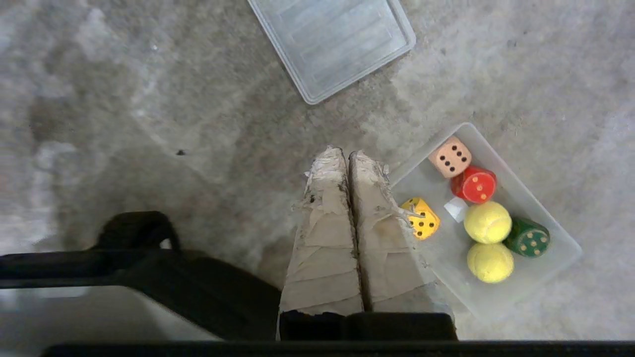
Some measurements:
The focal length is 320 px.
Input: At which pixel can you see a yellow die, and how far away, in cm?
Output: (424, 222), 47.0 centimeters
Input: The flat ribbed translucent lid is how far from the camera?
Output: 46.5 centimeters.
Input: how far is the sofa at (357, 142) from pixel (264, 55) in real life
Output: Not in this picture.
